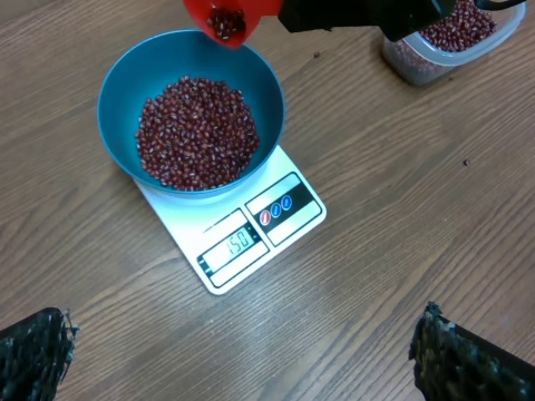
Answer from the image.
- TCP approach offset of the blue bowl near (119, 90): 28 centimetres
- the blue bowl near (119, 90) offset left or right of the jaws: 12 centimetres left
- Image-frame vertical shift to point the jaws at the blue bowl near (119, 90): up
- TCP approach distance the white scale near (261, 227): 26 centimetres
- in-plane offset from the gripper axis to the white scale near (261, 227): 2 centimetres right, 12 centimetres down
